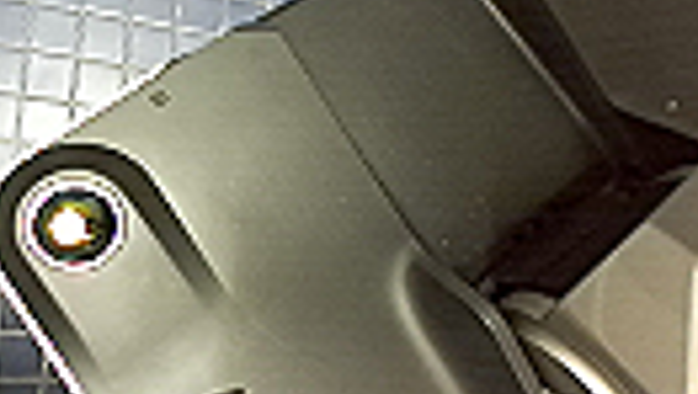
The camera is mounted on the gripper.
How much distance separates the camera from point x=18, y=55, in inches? 20.6 in
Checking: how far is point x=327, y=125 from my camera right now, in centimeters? 33.1 cm
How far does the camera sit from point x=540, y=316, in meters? 0.288 m
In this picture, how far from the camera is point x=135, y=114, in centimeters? 29.6 cm
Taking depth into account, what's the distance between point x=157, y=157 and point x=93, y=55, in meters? 0.339 m
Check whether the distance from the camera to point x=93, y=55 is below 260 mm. no
